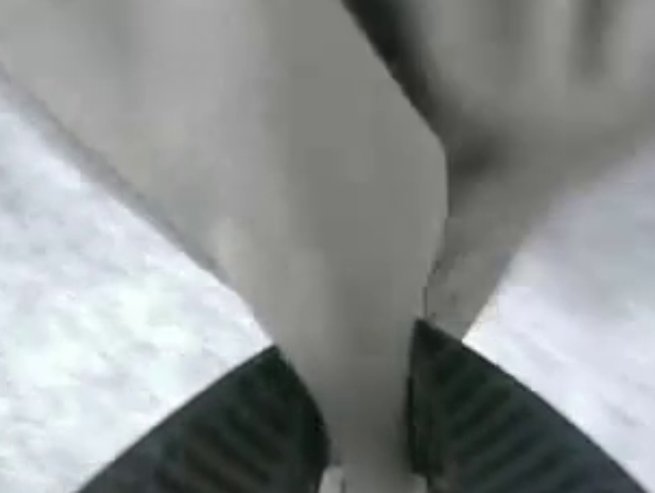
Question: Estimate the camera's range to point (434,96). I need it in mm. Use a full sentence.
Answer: Seen from the camera, point (434,96) lies at a depth of 151mm.

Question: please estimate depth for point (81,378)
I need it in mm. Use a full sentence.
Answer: The estimated depth of point (81,378) from the camera is 218mm.

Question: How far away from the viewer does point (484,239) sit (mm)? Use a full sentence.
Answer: Point (484,239) appears at a camera distance of 169mm.

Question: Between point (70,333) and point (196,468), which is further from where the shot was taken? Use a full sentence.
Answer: Between point (196,468) and point (70,333), the more distant from the lens is point (70,333).

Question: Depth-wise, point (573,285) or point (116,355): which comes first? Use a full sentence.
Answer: Of point (573,285) and point (116,355), the one in front from the camera's view is point (573,285).

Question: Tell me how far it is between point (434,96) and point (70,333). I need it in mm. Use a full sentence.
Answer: As the crow flies, point (434,96) to point (70,333) is 99mm.

